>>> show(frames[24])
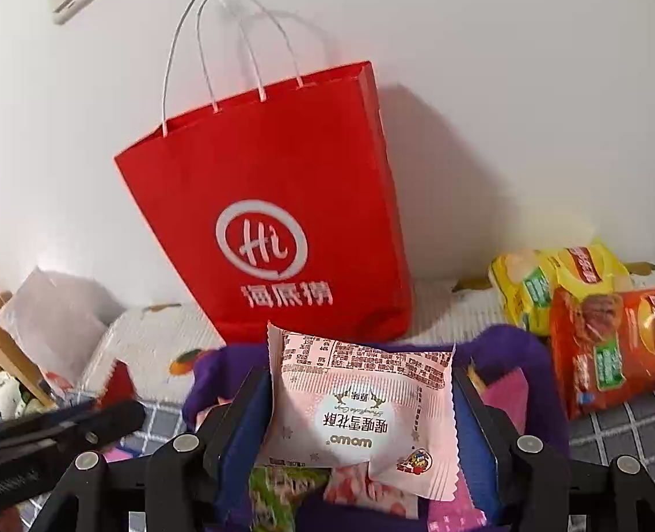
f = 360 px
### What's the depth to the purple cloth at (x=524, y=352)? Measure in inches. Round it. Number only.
11

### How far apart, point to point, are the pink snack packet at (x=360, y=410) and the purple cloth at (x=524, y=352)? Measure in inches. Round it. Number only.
9

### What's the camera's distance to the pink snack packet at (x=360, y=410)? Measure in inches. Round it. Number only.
4

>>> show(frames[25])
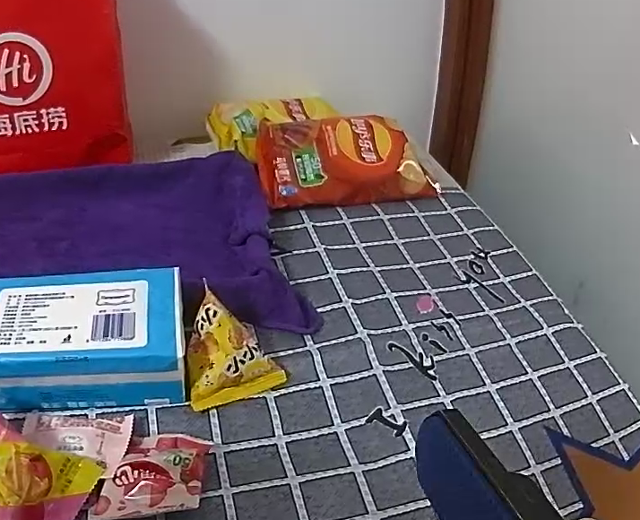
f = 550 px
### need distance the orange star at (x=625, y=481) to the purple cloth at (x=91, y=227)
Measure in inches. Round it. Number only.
21

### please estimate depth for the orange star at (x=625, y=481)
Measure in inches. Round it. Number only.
14

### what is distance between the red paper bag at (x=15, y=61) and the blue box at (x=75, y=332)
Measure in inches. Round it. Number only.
13

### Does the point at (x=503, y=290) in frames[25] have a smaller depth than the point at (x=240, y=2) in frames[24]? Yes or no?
No

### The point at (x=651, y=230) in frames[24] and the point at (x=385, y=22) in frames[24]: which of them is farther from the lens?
point at (x=651, y=230) in frames[24]

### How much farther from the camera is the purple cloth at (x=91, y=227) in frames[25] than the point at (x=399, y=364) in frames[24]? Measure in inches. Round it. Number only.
16

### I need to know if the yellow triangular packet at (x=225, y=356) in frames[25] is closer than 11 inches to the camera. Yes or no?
No

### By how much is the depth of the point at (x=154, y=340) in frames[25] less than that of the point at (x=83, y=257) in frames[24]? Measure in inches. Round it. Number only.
7

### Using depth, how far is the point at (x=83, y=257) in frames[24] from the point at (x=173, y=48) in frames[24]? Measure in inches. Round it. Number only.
16

